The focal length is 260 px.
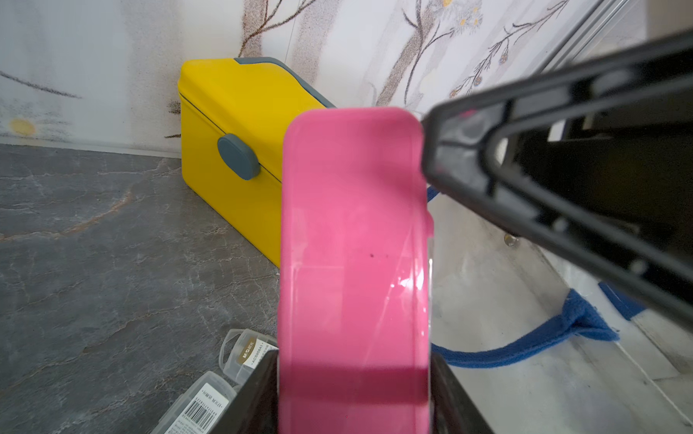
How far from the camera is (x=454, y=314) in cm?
25.9

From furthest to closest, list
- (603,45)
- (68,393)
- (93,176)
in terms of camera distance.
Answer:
(603,45)
(93,176)
(68,393)

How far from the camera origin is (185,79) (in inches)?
10.11

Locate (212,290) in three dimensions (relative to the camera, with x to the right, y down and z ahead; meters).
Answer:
(-0.145, 0.075, 0.285)

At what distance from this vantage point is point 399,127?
0.072 meters

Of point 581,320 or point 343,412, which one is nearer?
point 343,412

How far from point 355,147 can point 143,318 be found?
10.96 inches

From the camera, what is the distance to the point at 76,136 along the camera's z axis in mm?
330

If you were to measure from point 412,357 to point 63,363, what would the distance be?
0.934ft

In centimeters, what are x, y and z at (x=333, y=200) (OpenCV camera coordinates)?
(-0.4, -0.4, 7.3)

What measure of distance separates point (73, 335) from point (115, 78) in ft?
0.877

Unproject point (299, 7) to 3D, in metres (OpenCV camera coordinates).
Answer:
(-0.061, -0.255, 0.337)

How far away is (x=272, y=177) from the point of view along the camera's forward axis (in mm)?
252

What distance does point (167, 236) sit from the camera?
29.9 cm

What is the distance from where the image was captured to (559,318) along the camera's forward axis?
0.565ft

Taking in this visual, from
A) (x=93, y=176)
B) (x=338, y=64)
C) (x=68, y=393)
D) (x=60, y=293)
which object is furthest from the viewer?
(x=338, y=64)

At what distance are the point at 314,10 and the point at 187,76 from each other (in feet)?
0.641

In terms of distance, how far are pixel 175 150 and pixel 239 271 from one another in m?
0.210

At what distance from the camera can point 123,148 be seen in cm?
34.1

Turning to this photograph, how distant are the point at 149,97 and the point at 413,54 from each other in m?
0.408

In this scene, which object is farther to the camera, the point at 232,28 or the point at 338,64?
the point at 338,64

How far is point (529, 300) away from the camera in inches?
7.56

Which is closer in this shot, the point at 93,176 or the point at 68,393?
the point at 68,393
